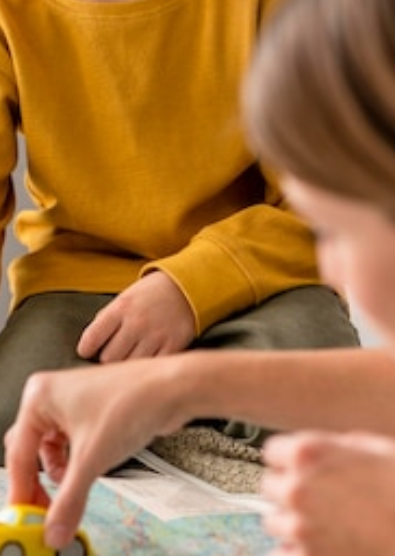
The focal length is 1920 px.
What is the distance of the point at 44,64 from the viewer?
1844 mm

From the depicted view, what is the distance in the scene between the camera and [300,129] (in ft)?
2.79

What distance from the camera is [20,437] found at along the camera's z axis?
1233 millimetres

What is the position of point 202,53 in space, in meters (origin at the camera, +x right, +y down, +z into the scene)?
(0.01, -0.21, 1.83)

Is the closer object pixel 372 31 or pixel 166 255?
pixel 372 31

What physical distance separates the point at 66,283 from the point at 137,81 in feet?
0.67

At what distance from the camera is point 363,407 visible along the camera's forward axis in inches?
47.6

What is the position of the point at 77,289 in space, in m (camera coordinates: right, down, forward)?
(-0.11, 0.01, 1.83)

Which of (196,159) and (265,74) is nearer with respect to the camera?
(265,74)

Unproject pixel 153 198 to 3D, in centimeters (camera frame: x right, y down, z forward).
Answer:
(-4, -7, 181)

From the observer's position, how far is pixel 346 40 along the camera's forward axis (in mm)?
836

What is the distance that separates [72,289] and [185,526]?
1.52 feet

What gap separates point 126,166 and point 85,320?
154 millimetres

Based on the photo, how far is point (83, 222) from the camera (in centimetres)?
184

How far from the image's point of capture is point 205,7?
1.84m

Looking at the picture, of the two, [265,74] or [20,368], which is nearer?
[265,74]

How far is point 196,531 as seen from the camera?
1406 millimetres

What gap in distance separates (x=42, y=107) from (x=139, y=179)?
12 centimetres

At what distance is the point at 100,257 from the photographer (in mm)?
1855

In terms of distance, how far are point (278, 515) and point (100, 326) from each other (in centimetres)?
69

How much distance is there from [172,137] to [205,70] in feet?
0.24
